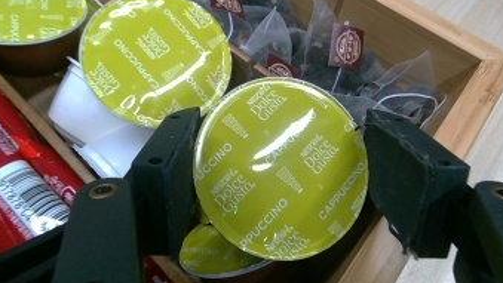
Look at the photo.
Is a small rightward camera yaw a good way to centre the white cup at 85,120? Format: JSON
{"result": "no"}
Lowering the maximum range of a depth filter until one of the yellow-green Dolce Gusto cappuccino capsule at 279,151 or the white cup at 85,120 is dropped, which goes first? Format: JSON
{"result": "the white cup"}
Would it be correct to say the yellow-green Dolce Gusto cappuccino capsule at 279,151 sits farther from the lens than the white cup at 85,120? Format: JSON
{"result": "no"}
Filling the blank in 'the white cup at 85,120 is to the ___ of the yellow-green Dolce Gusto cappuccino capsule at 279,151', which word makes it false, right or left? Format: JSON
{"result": "right"}
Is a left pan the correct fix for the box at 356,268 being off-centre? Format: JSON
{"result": "no"}
